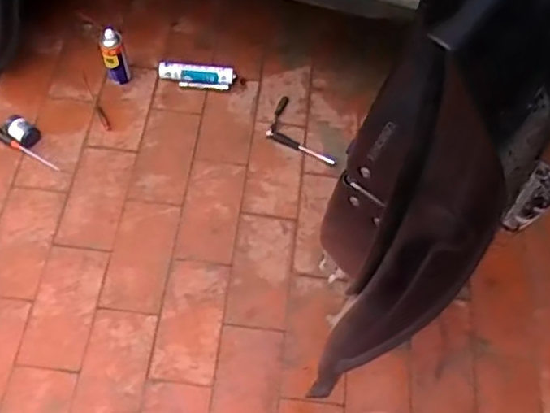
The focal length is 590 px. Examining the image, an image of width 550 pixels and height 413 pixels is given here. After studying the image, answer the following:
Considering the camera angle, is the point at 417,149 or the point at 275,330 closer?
the point at 417,149

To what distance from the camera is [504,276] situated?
152.7 cm

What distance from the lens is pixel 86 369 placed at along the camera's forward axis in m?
1.334

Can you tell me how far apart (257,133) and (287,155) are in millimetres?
110

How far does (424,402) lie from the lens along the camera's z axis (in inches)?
54.01

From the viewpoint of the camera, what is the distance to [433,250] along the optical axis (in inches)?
18.98

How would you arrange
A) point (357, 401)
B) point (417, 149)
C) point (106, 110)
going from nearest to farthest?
point (417, 149)
point (357, 401)
point (106, 110)

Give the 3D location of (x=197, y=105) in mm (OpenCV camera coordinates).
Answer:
(-229, -297, 1738)

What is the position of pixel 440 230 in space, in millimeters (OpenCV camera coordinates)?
(126, 18, 452)

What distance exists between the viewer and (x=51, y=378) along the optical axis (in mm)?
1325

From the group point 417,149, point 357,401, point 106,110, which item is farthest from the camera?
point 106,110

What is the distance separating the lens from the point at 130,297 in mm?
1439

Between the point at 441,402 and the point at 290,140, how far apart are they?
790mm

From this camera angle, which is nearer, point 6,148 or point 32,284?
point 32,284

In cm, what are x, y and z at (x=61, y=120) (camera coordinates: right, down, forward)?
(-60.2, -24.2, 167.0)

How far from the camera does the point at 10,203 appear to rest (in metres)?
1.538

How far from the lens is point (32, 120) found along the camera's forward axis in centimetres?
167.1

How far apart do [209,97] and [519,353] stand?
1087mm

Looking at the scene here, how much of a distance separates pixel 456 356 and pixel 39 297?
1016 millimetres

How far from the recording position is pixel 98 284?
4.737 ft

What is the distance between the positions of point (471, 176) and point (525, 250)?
1.299m

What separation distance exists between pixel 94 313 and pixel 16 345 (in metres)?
0.185
